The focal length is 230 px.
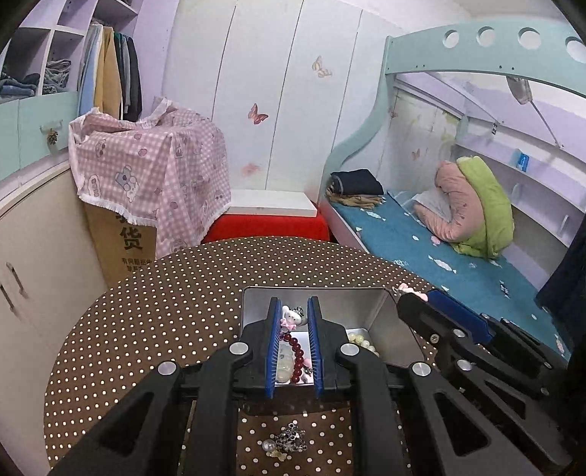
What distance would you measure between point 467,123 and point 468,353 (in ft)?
7.53

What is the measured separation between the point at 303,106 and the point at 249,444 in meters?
1.58

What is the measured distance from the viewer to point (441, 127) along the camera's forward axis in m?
1.53

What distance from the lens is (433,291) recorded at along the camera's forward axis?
14.7cm

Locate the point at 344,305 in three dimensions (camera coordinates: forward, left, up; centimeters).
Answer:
(22.7, -5.2, -6.8)

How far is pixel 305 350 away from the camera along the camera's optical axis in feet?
0.73

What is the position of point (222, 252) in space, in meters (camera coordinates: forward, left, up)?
(0.353, 0.109, -0.022)

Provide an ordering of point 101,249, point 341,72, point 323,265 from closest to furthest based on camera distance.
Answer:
point 323,265 < point 101,249 < point 341,72

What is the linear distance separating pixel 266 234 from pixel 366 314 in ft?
3.62

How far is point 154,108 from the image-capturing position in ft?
3.44

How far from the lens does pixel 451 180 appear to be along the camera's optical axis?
122.0cm

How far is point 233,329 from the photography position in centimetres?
23.5

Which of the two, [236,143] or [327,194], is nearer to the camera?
[236,143]

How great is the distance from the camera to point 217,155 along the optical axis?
3.831ft

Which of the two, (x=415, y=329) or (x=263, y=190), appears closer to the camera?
(x=415, y=329)

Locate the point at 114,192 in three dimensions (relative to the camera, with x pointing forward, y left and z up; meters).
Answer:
(0.652, 0.636, 0.169)

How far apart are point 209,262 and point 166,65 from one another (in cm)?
143.4

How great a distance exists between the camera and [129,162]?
2.036ft

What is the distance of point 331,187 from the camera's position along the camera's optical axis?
58.31 inches

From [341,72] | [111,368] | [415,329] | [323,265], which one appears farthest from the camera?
[341,72]

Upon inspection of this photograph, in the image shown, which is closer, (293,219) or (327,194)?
(293,219)

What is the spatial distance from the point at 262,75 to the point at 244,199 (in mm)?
799

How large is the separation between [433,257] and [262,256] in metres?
1.03
